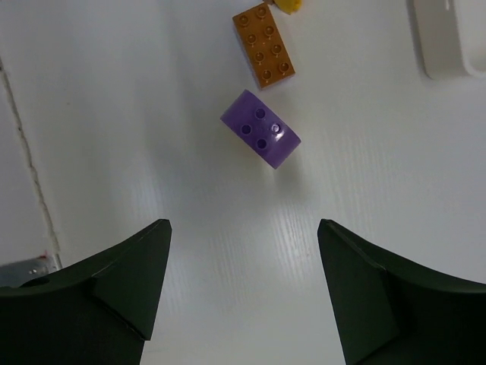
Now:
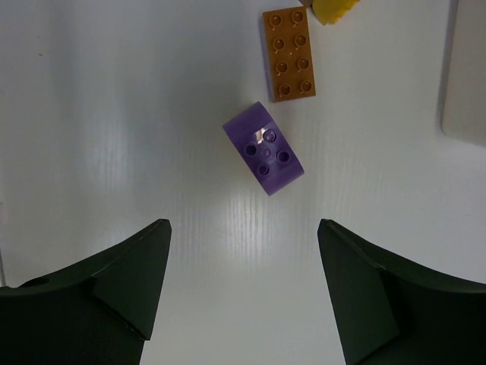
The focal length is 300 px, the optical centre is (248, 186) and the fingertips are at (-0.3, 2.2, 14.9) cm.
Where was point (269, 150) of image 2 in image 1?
[263, 125]
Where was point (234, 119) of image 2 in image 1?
[228, 109]
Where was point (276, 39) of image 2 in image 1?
[248, 35]
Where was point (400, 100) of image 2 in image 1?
[378, 59]
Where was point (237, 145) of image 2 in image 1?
[234, 128]
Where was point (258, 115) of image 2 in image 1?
[247, 100]
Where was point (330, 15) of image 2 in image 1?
[291, 3]
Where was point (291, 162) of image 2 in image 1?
[286, 132]
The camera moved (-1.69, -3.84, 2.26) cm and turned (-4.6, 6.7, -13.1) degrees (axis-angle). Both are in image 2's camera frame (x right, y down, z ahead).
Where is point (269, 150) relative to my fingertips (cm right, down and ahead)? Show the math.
Match in image 1: (263, 125)
Lens distortion: small
Corrected for the turn = (263, 125) rotated by (4.6, -6.7, 13.1) degrees = (245, 101)
Disparity in y = 101 - 150 = -49 px
Pixels from centre = 101 - 186 = -85 px
Depth = (focal length * move down - pixels from centre * move ahead) / disparity = (300 * (-3.84) - (-85) * 2.26) / (-49) = (-1152 - (-192.1)) / (-49) = -959.9 / (-49) = 19.6 cm
Right of the camera = (x - centre x) * depth / focal length = (269 - 248) * 19.6 / 300 = 1.4 cm
Down from the camera = (y - centre y) * depth / focal length = (150 - 186) * 19.6 / 300 = -2.4 cm
Offset = (right, down, depth) - fingertips = (1.4, -2.4, 19.6) - (-0.3, 2.2, 14.9) = (1.7, -4.6, 4.7) cm
Between the fingers? no
